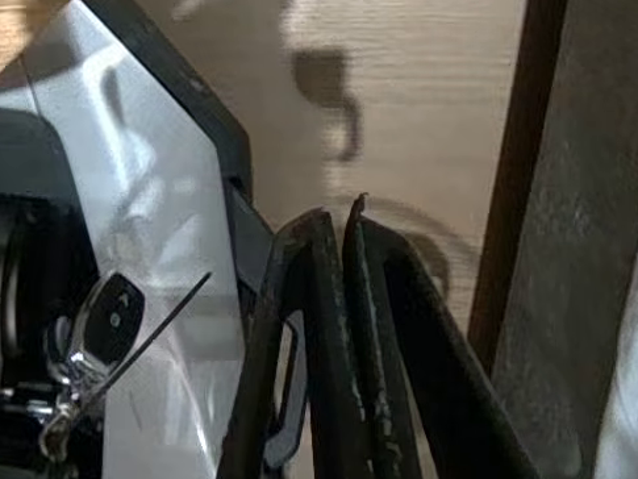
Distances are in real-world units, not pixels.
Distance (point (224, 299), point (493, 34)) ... 0.359 m.
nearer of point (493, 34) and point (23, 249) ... Point (23, 249).
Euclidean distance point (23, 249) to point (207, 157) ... 0.185 m.
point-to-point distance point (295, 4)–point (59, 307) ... 0.318 m.
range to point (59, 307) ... 0.589 m.
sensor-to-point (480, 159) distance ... 0.766 m.
